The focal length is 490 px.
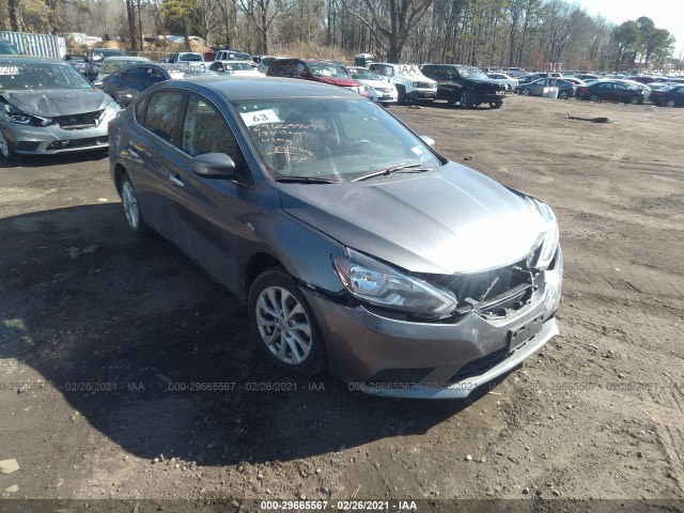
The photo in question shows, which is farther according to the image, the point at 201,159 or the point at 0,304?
the point at 0,304

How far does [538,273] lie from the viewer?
119 inches

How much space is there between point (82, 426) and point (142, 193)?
2656 millimetres

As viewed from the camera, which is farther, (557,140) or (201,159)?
(557,140)

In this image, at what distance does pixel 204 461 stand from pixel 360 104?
315 cm

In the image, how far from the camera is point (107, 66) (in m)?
17.4

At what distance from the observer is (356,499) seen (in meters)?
2.42

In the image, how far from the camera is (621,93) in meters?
34.2

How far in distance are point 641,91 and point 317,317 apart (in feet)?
128

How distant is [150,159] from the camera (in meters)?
4.57

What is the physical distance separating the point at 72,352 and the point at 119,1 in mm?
82206

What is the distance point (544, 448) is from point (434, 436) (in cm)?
61

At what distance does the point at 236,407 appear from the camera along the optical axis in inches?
117

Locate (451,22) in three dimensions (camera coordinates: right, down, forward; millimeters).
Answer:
(15033, -32045, 67750)

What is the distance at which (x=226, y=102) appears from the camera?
3.76 meters

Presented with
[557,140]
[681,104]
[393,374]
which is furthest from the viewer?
[681,104]

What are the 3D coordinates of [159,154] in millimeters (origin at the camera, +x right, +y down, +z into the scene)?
(-1623, -909, 4398)

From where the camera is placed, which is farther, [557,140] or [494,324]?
[557,140]

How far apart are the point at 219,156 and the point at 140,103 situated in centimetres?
229

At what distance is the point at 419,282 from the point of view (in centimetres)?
260

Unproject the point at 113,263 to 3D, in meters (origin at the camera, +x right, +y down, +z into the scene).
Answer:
(-2.27, 0.07, 4.92)

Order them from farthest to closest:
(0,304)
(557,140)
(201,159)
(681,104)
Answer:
(681,104) > (557,140) > (0,304) > (201,159)

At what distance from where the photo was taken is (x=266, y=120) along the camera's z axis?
3.67m
